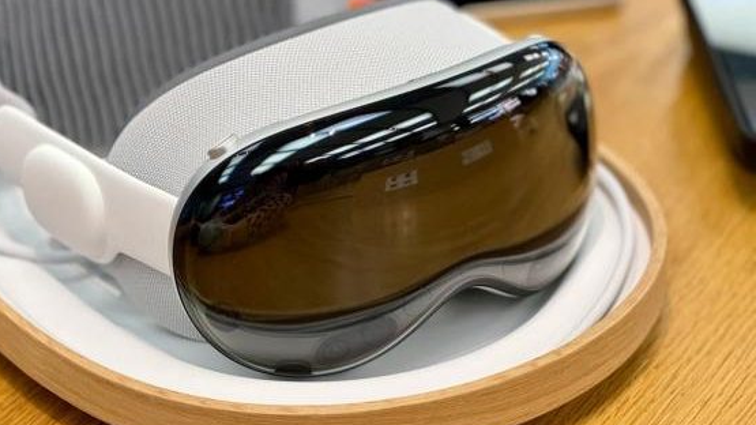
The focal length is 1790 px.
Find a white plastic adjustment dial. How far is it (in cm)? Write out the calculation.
Position in the image: (66, 200)
Edges: (33, 149), (105, 262)
Size in the image = sqrt((105 - 33)**2 + (262 - 149)**2) = 134 px
True size ~ 5.2 cm
Depth = focal length * true size / size in the image = 1790 * 5.2 / 134 = 69.5 cm
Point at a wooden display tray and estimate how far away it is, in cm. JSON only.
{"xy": [288, 422], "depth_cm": 65.2}
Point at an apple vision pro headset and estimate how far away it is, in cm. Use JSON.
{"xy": [274, 138], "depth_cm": 64.1}
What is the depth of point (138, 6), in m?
0.841
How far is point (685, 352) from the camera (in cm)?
72.0
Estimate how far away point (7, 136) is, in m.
0.734
